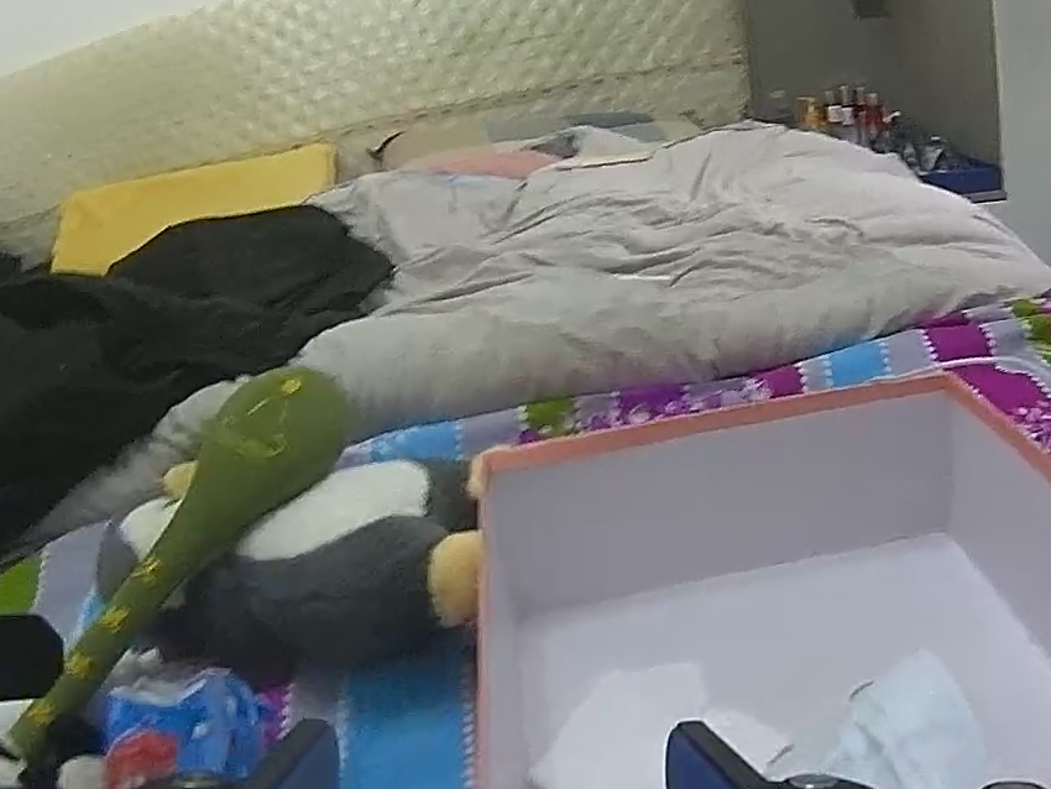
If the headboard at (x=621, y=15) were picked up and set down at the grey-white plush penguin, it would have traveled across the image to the left.
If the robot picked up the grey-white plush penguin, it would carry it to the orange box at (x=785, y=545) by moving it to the right in the frame.
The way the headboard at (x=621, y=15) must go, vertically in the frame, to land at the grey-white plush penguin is down.
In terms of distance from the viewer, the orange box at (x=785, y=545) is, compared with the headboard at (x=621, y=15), closer.
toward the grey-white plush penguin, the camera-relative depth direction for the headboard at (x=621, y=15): closer
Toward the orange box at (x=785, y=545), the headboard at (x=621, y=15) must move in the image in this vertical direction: down.
